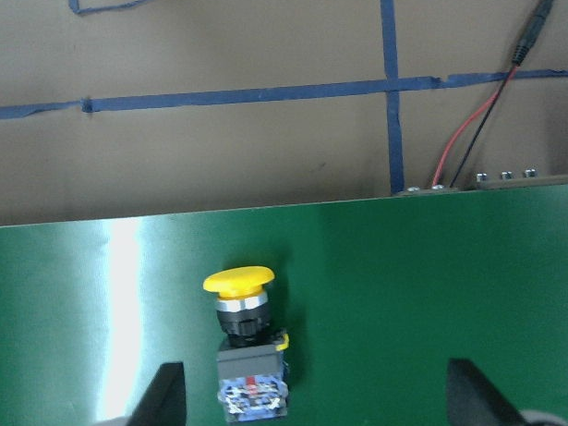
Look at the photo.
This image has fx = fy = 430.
1. In this picture, how far from the camera is point (40, 103) in cm? Just the number.
34
2. More than 19 cm between the camera and point (439, 121)? Reply YES or NO.
YES
3. Point (311, 160) is it farther from camera than point (392, 213)? Reply YES or NO.
YES
